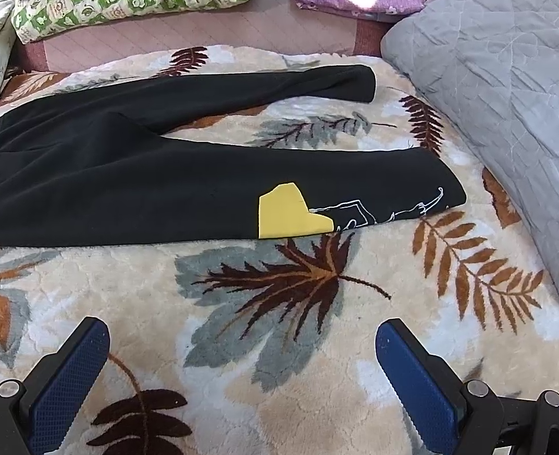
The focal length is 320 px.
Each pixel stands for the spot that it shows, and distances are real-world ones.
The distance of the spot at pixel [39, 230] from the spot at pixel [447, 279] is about 33.8cm.
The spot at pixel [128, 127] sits 29.4cm from the camera.
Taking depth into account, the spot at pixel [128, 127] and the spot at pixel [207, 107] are 9.9cm apart.
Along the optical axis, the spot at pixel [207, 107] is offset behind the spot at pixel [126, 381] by 19.5cm.
